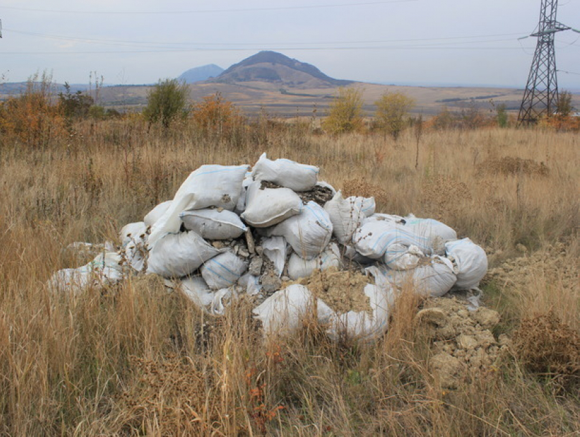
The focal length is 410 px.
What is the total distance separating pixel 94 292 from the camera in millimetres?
2412

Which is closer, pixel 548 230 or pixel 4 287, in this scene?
pixel 4 287

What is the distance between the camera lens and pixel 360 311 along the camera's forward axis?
241 centimetres

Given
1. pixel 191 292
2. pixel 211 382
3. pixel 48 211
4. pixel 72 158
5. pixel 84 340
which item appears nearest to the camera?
pixel 211 382

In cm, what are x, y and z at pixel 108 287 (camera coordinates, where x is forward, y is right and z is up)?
(252, -110, -42)

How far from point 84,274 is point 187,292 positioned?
73 cm

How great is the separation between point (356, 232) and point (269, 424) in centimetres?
173

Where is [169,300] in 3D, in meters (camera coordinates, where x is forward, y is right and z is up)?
(2.68, -0.78, -0.53)

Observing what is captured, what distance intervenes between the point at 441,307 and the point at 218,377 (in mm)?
1509

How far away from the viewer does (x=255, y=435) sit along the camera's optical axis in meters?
1.58

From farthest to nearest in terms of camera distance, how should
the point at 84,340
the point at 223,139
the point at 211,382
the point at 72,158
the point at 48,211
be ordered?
the point at 223,139 > the point at 72,158 > the point at 48,211 > the point at 84,340 > the point at 211,382

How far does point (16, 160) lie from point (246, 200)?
393 cm

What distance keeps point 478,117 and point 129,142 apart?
17.9 metres

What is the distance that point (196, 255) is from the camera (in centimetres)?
287

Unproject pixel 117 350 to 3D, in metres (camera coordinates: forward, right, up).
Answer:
(2.05, -0.85, -0.66)

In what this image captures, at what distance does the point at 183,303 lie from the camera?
270 cm

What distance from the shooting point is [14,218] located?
11.7 feet

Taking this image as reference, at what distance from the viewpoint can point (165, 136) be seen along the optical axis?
7500 mm

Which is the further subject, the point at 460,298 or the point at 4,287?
the point at 460,298

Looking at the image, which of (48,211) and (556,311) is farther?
(48,211)

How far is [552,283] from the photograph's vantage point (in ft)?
9.37

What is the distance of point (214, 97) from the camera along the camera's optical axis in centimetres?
1166

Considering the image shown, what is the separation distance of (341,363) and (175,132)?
6.09m
